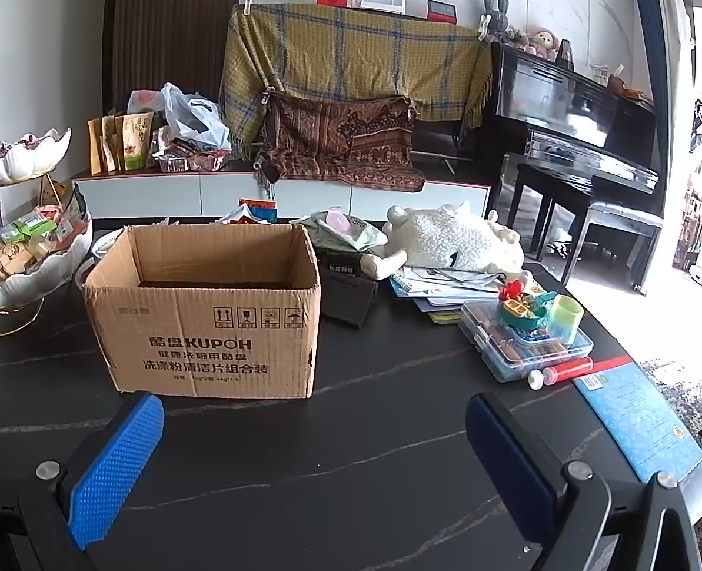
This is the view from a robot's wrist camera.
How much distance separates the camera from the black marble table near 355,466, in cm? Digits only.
33.2
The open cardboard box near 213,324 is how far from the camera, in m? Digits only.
0.322
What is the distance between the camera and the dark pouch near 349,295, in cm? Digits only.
55.3
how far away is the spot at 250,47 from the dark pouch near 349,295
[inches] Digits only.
54.5
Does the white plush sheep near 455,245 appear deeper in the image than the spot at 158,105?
Nope
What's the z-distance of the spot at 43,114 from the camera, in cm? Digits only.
194.7
